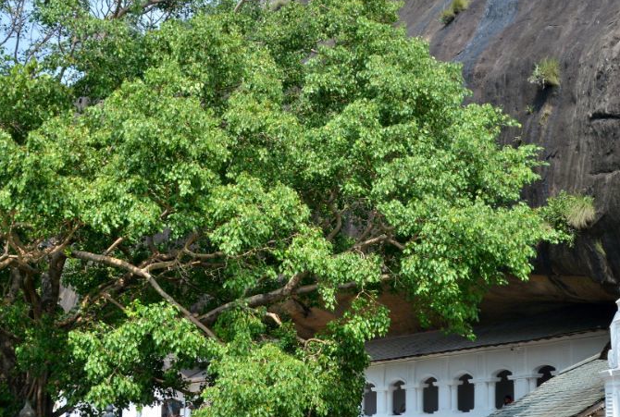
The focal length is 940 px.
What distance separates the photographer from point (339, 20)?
815 inches

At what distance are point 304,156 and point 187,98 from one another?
2358 millimetres

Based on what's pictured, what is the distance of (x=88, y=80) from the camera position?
837 inches

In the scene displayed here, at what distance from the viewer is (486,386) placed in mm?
29873

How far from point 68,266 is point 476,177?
922 centimetres

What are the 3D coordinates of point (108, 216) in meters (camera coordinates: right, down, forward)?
(-3.39, 0.15, 16.20)

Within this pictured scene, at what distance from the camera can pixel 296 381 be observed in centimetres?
1542

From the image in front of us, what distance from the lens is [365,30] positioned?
1925 centimetres

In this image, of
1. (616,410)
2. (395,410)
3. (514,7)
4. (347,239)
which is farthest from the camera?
(395,410)

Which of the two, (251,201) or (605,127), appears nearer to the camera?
(251,201)

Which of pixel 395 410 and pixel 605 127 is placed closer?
pixel 605 127

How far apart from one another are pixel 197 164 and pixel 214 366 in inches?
138

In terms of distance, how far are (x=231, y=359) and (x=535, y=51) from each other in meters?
13.2

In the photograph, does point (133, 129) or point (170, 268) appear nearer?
point (133, 129)

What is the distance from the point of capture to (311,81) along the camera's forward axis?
18968 mm

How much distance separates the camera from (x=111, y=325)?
719 inches

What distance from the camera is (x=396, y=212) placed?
54.4ft

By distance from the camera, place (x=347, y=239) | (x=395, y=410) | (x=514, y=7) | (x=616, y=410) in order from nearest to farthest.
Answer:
(x=616, y=410) < (x=347, y=239) < (x=514, y=7) < (x=395, y=410)

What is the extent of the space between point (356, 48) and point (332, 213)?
11.5 ft

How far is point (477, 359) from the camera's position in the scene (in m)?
30.4

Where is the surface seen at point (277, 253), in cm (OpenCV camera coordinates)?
(-57, 80, 1653)

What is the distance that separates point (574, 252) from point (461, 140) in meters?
5.97

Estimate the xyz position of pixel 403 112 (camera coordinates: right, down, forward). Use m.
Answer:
(1.78, -1.83, 17.85)
